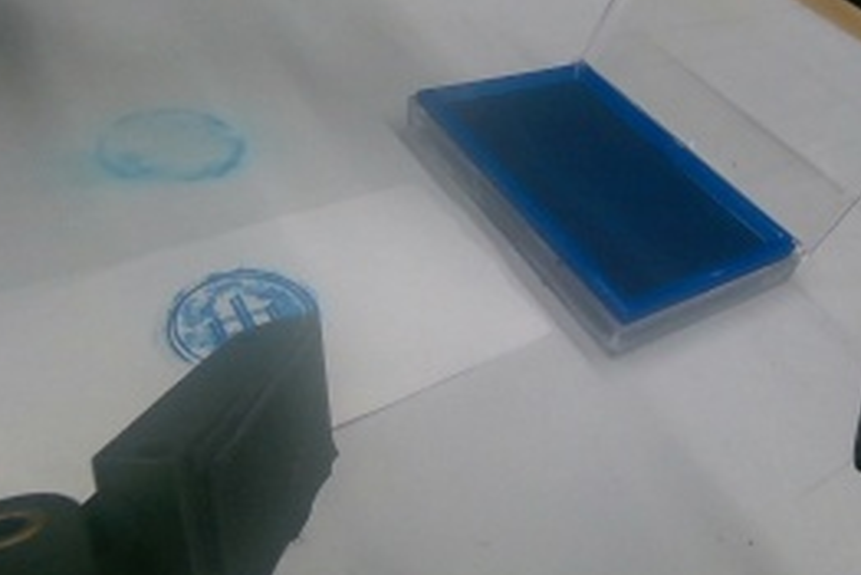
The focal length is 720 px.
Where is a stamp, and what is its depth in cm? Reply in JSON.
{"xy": [234, 300], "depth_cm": 21.2}
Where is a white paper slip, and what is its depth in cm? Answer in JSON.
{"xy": [60, 353], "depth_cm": 19.0}
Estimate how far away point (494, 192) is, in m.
0.251
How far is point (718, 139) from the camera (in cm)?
31.1
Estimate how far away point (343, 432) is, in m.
0.189
